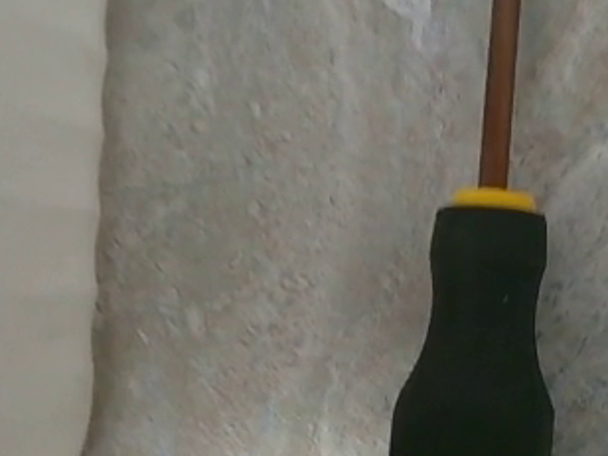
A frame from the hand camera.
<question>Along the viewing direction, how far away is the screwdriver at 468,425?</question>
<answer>It's 4.4 inches away.</answer>
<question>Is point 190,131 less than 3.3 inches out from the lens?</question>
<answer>no</answer>
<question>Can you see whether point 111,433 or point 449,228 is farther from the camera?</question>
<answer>Point 111,433 is the more distant one.</answer>
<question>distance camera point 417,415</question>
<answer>4.5 inches, roughly.</answer>
